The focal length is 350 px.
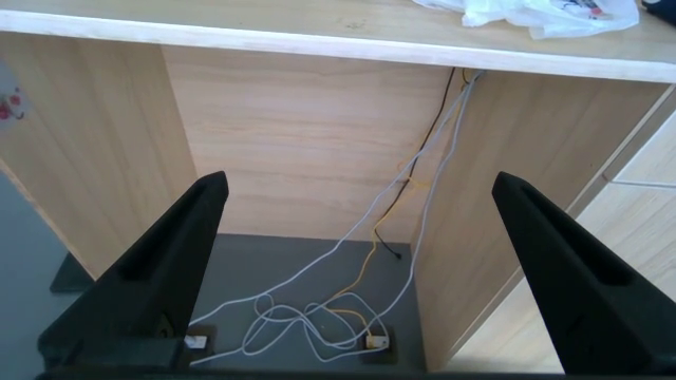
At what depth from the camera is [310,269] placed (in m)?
1.28

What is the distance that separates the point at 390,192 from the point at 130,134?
0.75 metres

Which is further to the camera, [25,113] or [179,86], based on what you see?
[179,86]

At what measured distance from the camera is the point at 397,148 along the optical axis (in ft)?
3.42

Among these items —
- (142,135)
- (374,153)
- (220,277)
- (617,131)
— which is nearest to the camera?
(617,131)

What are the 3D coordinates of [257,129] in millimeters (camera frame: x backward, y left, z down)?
(-1005, 231, -217)

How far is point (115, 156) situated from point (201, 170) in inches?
16.83

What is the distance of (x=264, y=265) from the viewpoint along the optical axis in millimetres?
1285

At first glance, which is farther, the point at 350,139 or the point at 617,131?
the point at 350,139

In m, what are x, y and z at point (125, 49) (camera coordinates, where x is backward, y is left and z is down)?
(-0.712, 0.429, -0.318)

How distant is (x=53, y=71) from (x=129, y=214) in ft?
1.06

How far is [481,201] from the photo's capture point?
0.80m

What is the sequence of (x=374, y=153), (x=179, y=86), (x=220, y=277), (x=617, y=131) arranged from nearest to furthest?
(x=617, y=131)
(x=179, y=86)
(x=374, y=153)
(x=220, y=277)

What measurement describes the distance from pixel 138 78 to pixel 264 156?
397 millimetres

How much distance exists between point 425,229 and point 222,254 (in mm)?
722

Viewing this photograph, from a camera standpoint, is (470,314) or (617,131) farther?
(470,314)

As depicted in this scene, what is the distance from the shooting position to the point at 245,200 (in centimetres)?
122.7

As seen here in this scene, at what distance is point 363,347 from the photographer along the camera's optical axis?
1131 mm

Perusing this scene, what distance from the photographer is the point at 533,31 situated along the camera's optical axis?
318 mm

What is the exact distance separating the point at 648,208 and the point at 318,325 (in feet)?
3.01

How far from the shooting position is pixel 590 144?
0.49m

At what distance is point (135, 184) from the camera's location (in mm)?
780

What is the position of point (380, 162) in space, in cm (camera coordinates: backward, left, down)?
(-108.3, -12.6, -13.3)
